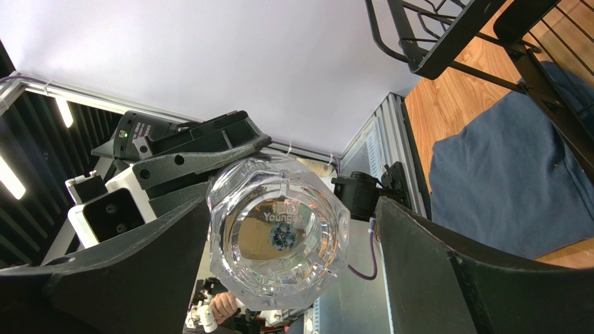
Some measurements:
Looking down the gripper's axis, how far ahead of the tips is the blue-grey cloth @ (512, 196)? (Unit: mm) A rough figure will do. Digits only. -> 112
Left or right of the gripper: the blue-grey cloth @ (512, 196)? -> right
